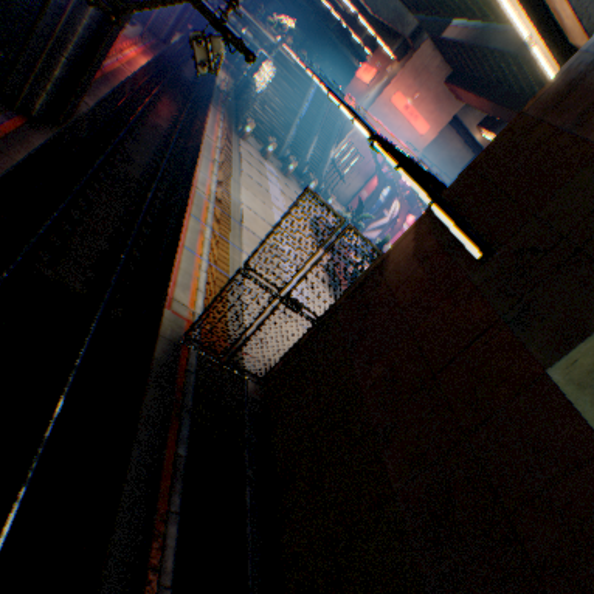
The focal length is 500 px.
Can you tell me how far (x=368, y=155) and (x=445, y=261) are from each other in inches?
1618

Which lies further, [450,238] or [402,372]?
[450,238]

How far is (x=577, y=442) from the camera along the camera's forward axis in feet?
18.3

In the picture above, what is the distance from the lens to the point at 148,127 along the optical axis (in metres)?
29.2

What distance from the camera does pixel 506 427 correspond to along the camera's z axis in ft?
21.5

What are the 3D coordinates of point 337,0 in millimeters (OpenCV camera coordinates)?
(4637, -29810, 56374)

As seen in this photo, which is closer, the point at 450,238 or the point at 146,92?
the point at 450,238

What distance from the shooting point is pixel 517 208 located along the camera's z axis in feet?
30.3

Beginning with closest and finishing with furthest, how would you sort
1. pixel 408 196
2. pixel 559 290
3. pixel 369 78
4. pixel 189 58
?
pixel 559 290 → pixel 408 196 → pixel 369 78 → pixel 189 58

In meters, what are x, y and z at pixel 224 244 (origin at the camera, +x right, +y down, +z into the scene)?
(-2.67, -1.87, 20.02)

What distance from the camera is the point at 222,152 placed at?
31.3 m

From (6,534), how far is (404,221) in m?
33.0

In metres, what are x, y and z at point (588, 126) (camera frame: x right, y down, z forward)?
(5.25, -3.00, 8.98)

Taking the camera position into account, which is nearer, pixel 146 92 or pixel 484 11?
pixel 484 11

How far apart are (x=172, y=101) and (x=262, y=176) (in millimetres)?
9137

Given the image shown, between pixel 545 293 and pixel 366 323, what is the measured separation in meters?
4.42

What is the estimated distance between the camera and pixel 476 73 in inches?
1620

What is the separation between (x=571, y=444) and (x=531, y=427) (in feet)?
2.11

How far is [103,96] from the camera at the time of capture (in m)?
23.4

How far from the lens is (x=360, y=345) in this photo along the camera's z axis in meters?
10.9

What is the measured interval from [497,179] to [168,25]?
40954 mm

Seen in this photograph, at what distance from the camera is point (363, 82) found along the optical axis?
52964 mm

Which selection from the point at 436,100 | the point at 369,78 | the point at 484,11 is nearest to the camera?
the point at 484,11
